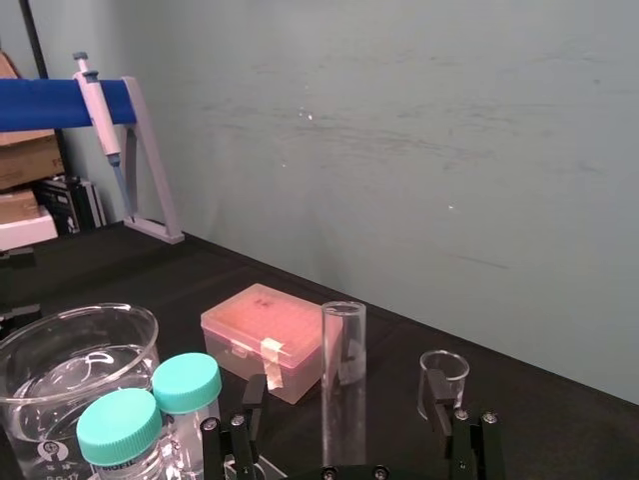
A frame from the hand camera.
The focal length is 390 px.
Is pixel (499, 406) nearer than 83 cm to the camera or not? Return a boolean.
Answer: true
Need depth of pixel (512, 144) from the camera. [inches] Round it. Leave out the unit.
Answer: 24
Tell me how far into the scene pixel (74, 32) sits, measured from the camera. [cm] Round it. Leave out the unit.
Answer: 134
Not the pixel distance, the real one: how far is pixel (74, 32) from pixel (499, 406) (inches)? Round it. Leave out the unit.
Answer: 66
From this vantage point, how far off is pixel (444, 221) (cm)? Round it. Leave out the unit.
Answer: 72
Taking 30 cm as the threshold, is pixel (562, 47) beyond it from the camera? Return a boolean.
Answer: true
